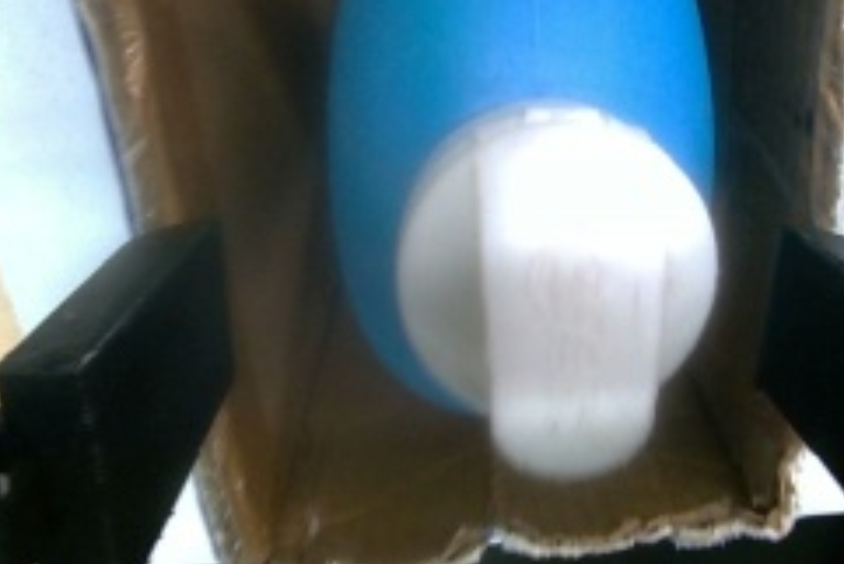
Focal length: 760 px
For a two-finger grasp, how wide is the white cap? Tell me briefly.
roughly 2.8 cm
Work out how far the white cap is from the camera's viewpoint. Tell me briefly.
Roughly 6.1 cm from the viewpoint.
